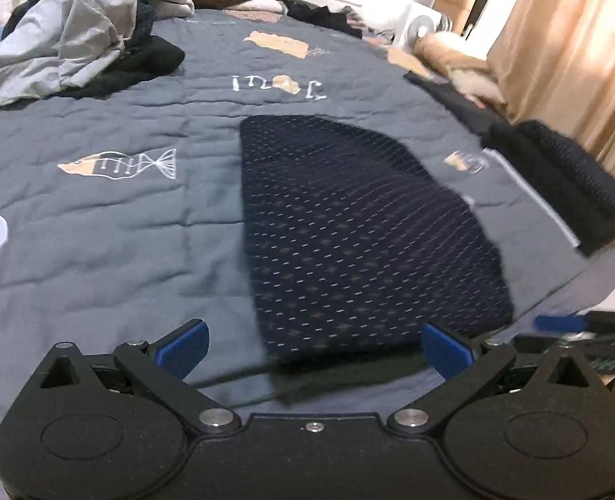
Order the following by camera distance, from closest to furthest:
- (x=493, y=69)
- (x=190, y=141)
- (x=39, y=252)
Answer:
(x=39, y=252) < (x=190, y=141) < (x=493, y=69)

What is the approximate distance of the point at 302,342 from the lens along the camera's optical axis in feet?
0.57

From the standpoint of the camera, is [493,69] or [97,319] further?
[493,69]

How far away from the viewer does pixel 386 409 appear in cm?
22.2

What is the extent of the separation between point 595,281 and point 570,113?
124.8cm

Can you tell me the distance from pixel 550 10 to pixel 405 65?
1.02 metres

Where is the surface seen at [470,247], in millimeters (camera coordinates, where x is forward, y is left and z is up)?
(257, -138, 1)

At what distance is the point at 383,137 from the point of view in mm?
388

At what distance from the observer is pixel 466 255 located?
0.823ft

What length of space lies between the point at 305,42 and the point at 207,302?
96.9 centimetres

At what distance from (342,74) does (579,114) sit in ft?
4.18

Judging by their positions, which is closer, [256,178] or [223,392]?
[223,392]

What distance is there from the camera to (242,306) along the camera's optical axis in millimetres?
235

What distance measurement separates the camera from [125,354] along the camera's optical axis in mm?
80

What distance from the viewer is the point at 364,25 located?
1523 millimetres

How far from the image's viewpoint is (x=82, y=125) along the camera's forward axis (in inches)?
12.98

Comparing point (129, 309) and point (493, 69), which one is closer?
point (129, 309)

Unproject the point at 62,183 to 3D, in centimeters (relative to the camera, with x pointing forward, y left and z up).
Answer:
(25.8, 24.3, 6.3)

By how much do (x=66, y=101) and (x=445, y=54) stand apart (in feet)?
5.52

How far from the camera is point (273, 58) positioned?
27.39 inches

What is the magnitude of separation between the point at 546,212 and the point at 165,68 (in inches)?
29.32

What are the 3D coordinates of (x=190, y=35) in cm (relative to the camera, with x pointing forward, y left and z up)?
(71.8, 31.8, 57.3)

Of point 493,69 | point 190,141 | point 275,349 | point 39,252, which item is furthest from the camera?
point 493,69
